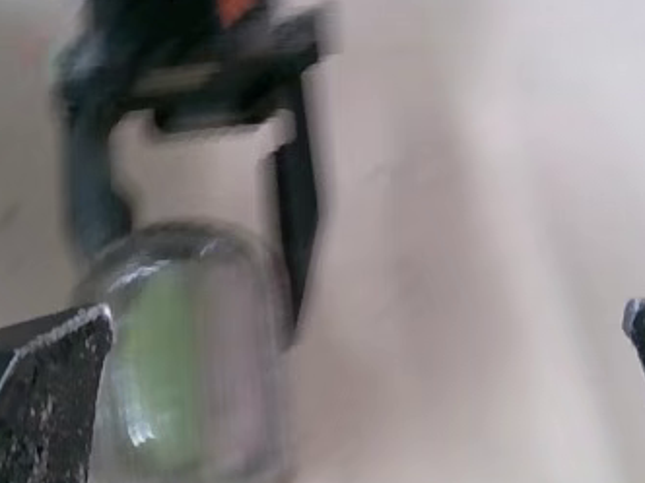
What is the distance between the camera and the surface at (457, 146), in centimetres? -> around 29.1 centimetres
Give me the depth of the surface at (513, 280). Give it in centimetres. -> around 27.2 centimetres
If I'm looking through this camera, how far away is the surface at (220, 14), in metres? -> around 0.193 metres
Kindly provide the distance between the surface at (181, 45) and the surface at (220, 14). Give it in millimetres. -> around 13 millimetres
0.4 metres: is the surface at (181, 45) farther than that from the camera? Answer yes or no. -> no
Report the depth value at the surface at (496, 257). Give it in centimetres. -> around 27.5 centimetres
